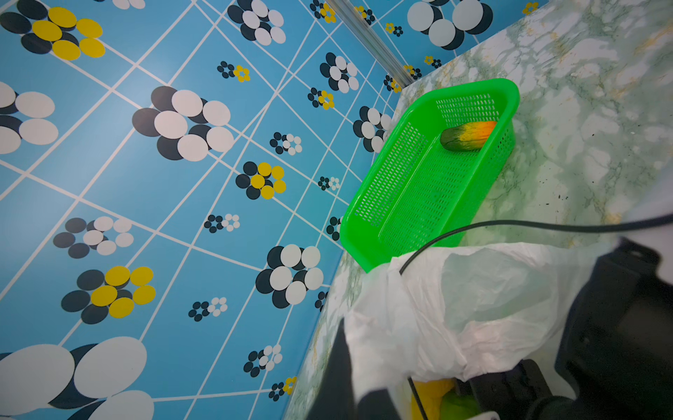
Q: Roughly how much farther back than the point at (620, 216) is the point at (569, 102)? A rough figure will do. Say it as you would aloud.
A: one hundred seven millimetres
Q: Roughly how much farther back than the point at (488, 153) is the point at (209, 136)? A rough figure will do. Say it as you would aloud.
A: one hundred eighty-four millimetres
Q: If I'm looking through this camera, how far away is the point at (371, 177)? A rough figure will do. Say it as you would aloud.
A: five hundred forty-eight millimetres
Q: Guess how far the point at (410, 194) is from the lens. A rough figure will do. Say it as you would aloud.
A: five hundred fifty-nine millimetres
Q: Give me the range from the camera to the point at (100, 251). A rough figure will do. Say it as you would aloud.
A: four hundred twenty-two millimetres
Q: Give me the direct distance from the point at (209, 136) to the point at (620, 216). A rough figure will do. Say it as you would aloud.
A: six hundred ninety-eight millimetres
